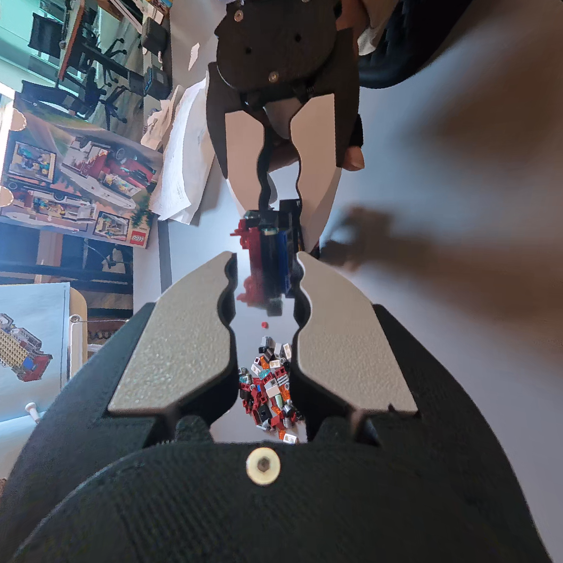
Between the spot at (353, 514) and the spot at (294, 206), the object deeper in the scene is the spot at (294, 206).
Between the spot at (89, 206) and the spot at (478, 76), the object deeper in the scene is the spot at (89, 206).
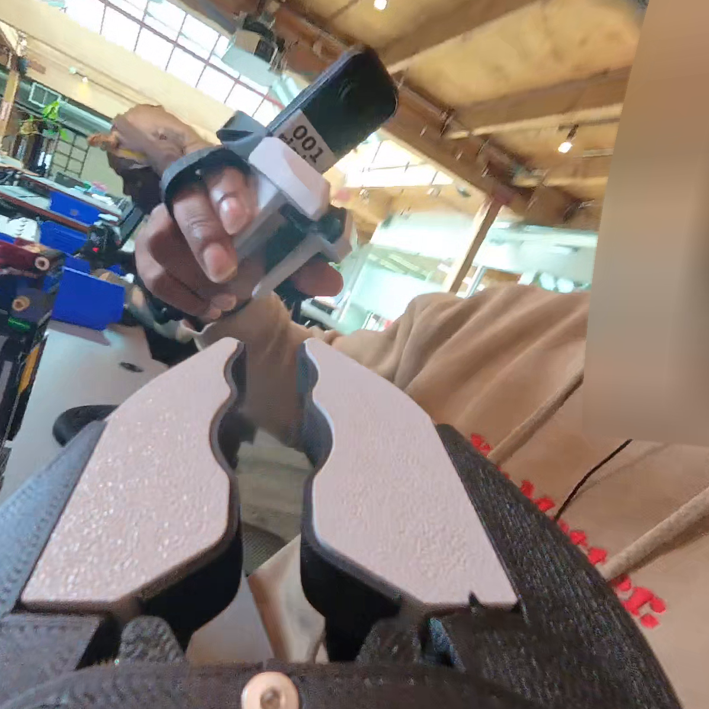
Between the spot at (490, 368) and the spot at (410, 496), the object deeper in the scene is the spot at (490, 368).
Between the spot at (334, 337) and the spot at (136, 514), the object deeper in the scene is the spot at (334, 337).
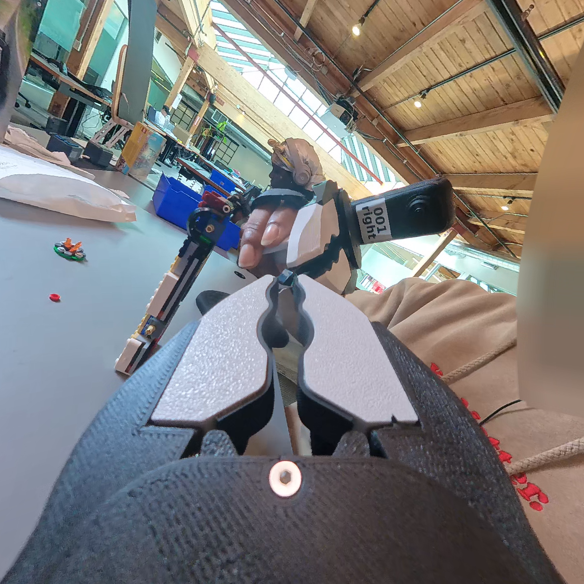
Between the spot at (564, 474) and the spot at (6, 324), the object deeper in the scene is the spot at (6, 324).
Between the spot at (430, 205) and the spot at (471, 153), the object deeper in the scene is the spot at (471, 153).
